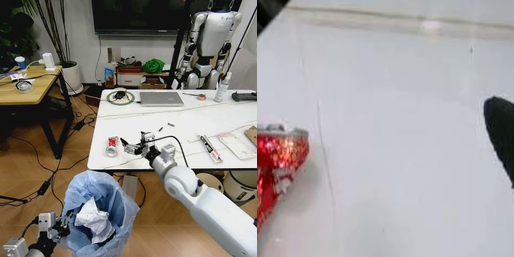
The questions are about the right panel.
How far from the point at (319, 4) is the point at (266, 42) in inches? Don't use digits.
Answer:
Four inches.
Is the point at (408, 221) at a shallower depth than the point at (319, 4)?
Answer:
Yes.
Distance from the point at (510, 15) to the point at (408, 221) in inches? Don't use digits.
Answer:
Twelve inches.
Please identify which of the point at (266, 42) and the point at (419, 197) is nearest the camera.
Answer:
The point at (419, 197).
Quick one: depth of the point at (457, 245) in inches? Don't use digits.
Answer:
Ten inches.
